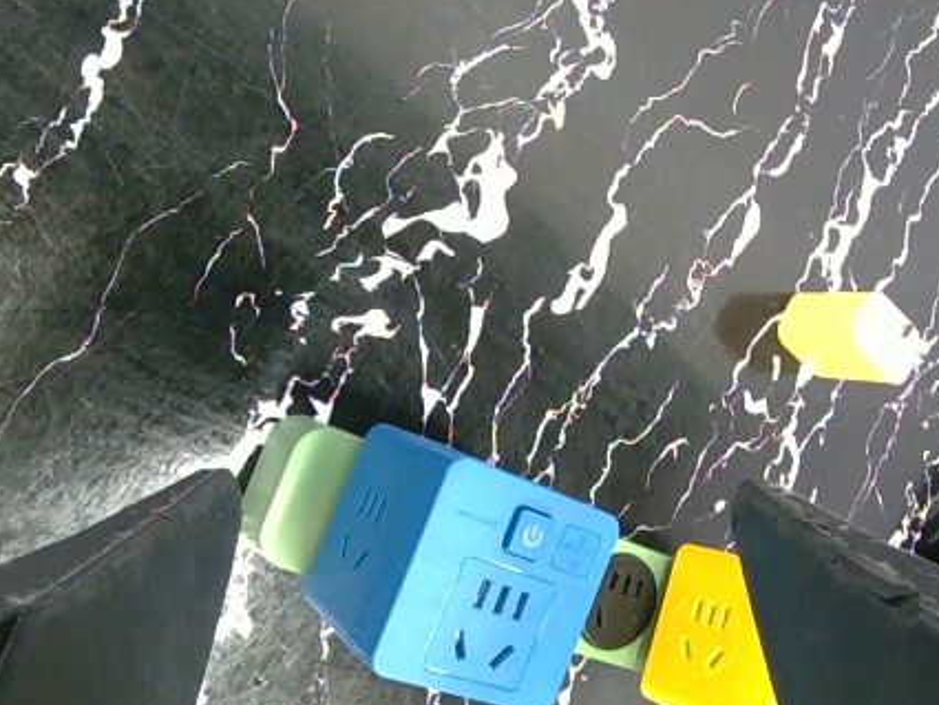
Input: Which of these is nearer to the robot's fingertips: the yellow plug at (x=708, y=672) or the blue cube? Answer in a sentence.
Output: Between the yellow plug at (x=708, y=672) and the blue cube, my fingertips are closest to the blue cube.
